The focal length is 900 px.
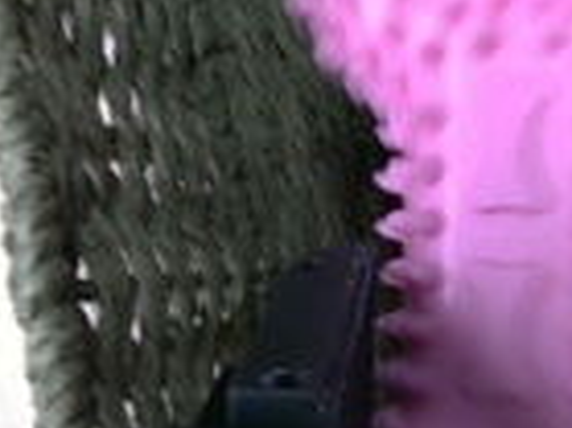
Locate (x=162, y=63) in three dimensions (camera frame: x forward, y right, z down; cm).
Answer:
(15.4, -2.0, -2.5)

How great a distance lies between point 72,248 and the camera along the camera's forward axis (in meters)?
0.12

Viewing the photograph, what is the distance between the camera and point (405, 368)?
0.260 feet

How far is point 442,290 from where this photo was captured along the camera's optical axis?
77mm

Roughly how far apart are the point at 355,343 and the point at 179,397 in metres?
0.05

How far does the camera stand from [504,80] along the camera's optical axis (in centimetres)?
7.6

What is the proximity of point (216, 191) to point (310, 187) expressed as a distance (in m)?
0.02

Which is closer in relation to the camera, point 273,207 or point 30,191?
point 30,191

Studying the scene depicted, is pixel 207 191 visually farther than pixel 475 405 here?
Yes

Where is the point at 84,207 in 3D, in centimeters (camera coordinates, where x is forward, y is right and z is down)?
(11.9, -2.5, -0.1)

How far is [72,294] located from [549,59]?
6.5 centimetres

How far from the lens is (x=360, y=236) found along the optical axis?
16.3 centimetres

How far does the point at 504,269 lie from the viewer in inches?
2.94

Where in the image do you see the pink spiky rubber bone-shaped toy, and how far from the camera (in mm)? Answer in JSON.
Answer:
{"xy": [524, 265], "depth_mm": 74}

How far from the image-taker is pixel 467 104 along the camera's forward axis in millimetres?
77

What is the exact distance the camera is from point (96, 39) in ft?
0.43

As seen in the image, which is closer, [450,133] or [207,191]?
[450,133]

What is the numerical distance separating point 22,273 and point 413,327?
51 mm
